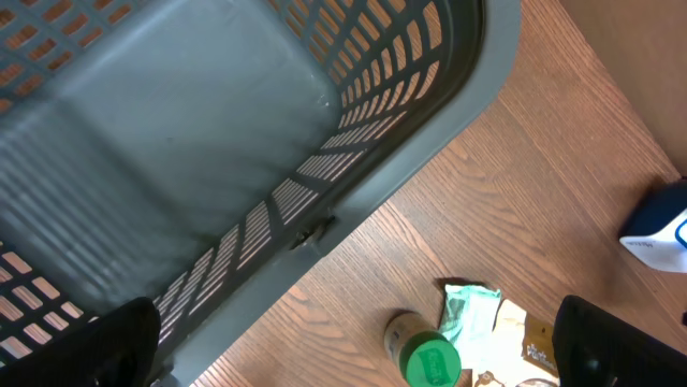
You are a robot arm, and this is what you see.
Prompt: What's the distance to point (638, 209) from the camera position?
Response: approximately 52.9 cm

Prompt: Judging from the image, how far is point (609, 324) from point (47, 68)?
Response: approximately 45.4 cm

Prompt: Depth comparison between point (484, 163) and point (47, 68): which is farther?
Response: point (484, 163)

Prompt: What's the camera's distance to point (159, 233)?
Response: approximately 38.0 cm

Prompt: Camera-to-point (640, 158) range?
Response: approximately 52.8 cm

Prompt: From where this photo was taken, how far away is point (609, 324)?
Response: approximately 7.3 cm

